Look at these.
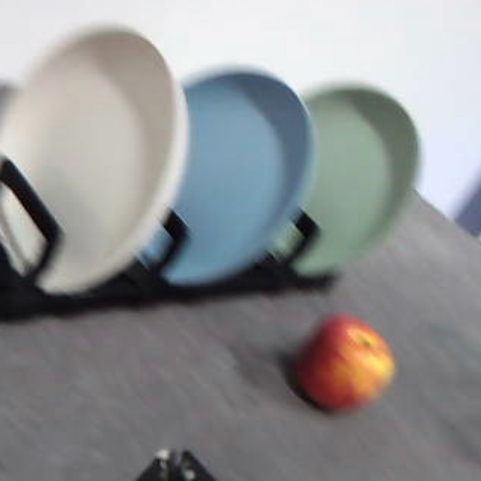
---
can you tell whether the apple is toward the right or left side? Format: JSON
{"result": "right"}

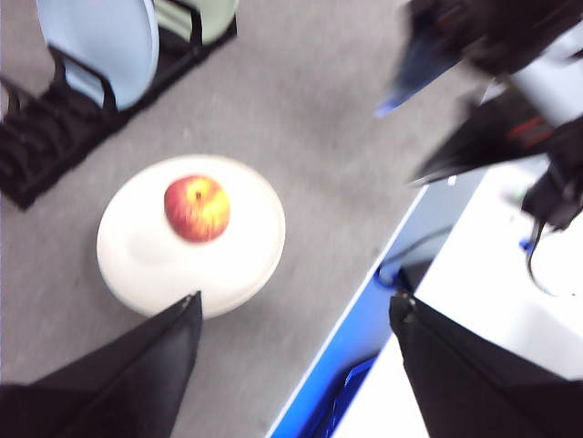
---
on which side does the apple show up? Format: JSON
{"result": "left"}

